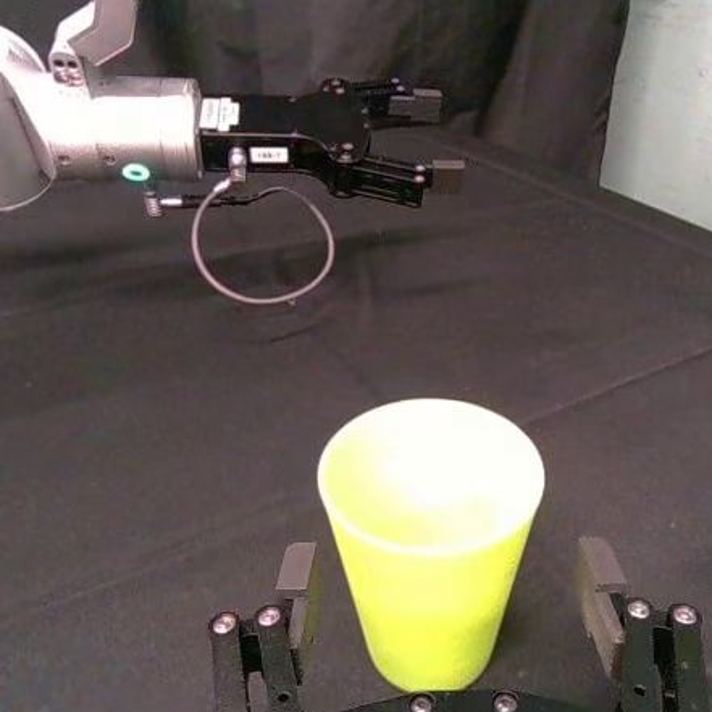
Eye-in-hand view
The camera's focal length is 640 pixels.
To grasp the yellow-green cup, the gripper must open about 5 cm.
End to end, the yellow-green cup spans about 9 cm.
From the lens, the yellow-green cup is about 21 cm away.
